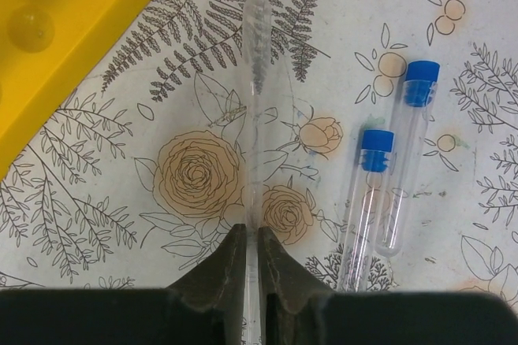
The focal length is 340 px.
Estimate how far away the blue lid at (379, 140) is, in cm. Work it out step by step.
Real size: about 1.3 cm
Edge pixels: (362, 138), (393, 142)
Size in the image = sqrt((393 - 362)^2 + (142 - 138)^2) = 31 px
Distance from the camera = focal length * real size / size in the image = 340 * 1.3 / 31 = 14.3 cm
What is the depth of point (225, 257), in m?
0.103
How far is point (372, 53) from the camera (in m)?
0.149
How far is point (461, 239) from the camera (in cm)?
15.8
